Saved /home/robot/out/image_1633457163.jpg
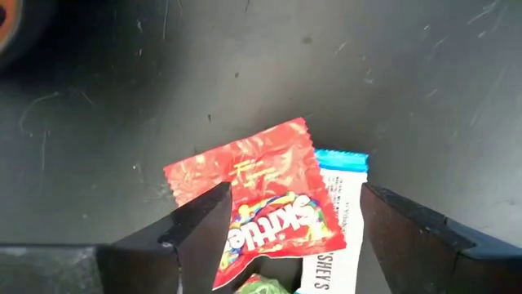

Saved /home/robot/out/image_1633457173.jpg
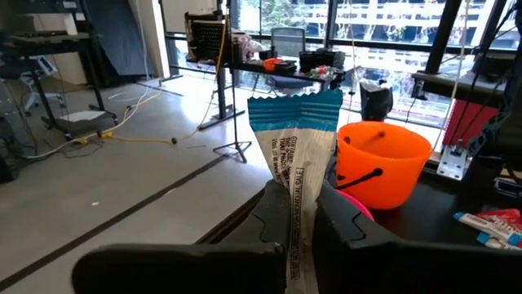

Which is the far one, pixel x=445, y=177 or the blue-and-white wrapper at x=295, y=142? pixel x=445, y=177
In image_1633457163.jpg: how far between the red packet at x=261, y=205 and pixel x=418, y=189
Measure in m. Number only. 0.094
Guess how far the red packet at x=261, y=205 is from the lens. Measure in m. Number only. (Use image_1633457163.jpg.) 0.145
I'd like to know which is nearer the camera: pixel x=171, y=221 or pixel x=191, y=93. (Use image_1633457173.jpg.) pixel x=171, y=221
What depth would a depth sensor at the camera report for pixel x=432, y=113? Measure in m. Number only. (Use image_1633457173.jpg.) 2.916
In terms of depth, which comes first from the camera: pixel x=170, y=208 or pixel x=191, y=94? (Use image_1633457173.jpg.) pixel x=170, y=208
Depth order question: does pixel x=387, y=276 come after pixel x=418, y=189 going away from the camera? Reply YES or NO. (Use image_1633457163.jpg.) NO.
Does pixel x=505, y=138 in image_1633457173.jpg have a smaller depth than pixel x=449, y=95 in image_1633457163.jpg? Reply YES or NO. NO.
